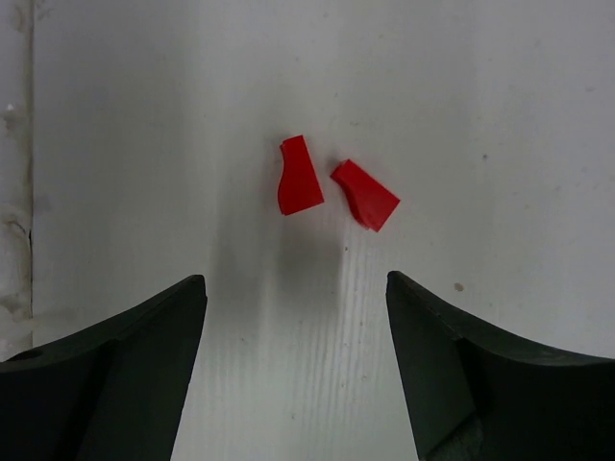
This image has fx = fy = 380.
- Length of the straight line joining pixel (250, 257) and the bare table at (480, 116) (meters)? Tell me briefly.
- Around 0.139 m, point to point.
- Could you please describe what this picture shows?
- Two small red pieces lie close together on a pale, slightly marked surface, with the two dark fingers of a gripper reaching in from the bottom corners.
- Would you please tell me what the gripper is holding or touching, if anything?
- The gripper doesn't appear to be holding anything, as its fingers are apart with nothing between them.
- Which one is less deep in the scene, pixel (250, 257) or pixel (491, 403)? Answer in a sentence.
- It looks like pixel (491, 403) is nearer.
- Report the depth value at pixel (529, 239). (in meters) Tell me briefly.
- 0.207 m.
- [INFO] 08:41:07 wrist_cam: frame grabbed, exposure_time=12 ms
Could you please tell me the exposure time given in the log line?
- The exposure time given is 12 ms.
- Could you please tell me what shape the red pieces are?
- They are roughly oblong, with one end narrower than the other.
